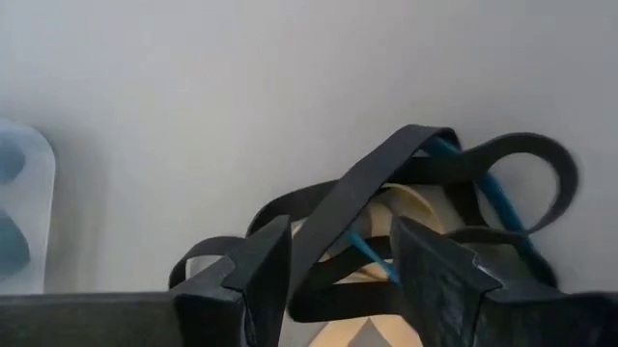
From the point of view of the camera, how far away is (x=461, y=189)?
0.158 meters

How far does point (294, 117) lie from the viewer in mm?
172

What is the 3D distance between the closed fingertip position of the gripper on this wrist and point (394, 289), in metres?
0.069

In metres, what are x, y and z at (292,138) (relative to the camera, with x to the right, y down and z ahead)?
(-0.011, -0.021, 0.173)

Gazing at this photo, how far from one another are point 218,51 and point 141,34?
4.6 cm

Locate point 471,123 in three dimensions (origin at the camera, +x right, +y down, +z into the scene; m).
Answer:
(0.085, -0.028, 0.166)

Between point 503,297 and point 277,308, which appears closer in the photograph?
point 503,297

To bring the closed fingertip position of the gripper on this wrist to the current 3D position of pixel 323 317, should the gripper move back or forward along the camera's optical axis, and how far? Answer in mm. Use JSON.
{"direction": "forward", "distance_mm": 47}

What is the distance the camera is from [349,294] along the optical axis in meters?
0.158

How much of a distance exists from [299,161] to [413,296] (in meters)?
0.101

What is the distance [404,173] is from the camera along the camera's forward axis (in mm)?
154

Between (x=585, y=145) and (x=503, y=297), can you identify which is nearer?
(x=503, y=297)

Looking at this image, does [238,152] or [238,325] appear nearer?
[238,325]

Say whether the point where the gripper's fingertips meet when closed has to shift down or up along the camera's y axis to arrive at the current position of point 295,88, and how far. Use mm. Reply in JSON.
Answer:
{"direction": "up", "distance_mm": 67}

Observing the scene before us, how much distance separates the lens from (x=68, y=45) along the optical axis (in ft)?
0.584

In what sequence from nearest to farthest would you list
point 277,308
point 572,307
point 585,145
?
point 572,307 < point 277,308 < point 585,145

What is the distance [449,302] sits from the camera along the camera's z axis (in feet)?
0.227

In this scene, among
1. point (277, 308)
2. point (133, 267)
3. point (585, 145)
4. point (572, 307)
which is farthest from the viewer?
point (133, 267)

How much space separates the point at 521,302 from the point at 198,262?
0.162 meters

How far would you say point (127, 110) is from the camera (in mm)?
178

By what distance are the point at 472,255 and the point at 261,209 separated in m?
0.119

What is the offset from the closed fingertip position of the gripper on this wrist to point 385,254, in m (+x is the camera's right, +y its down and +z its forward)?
(0.027, 0.021, 0.048)

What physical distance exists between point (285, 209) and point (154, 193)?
7.7cm

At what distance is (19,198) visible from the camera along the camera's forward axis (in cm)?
15.8

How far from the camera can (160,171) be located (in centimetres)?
17.9

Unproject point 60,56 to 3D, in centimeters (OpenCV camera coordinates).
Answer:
(-14.5, -6.9, 17.9)

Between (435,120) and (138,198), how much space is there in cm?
17.3
